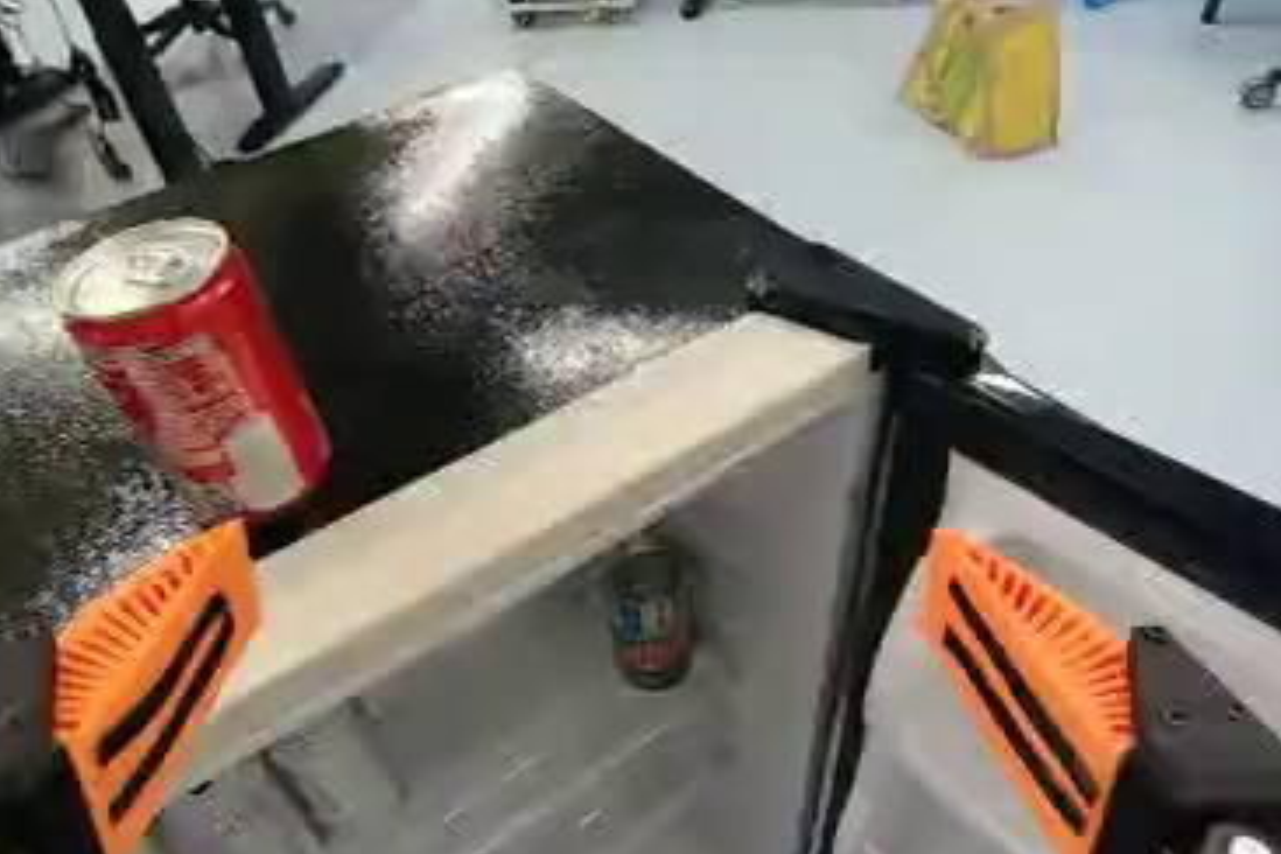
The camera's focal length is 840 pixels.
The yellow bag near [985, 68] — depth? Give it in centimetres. 193.4 centimetres
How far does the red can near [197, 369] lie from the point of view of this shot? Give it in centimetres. 26.7 centimetres
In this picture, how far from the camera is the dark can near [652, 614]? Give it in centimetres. 60.3 centimetres
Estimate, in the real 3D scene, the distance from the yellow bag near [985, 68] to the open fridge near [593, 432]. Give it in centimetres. 198.0 centimetres
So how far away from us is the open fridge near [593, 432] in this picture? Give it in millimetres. 334 millimetres
